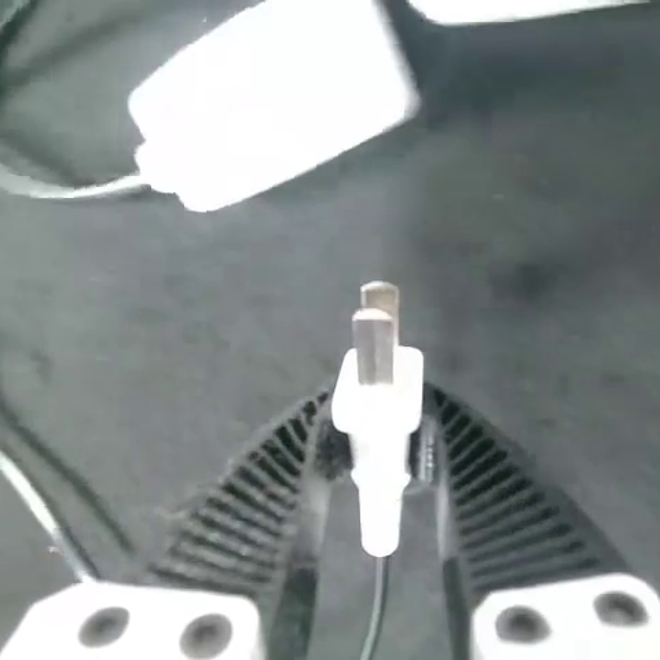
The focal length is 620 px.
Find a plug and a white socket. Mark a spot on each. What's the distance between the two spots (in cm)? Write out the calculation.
Plug: pixel (378, 392), depth ≈ 11.6 cm
White socket: pixel (268, 103), depth ≈ 13.4 cm
Offset in the image plane ≈ 6.5 cm
Depth offset = 13.4 - 11.6 = 1.8 cm
Total distance = √(offset in the image plane² + depth offset²) = √(6.5² + 1.8²) = 6.7 cm
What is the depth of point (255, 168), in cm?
14.1
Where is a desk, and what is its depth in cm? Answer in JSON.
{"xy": [646, 275], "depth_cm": 12.8}
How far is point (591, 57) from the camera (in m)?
0.12
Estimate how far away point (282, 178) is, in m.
0.14
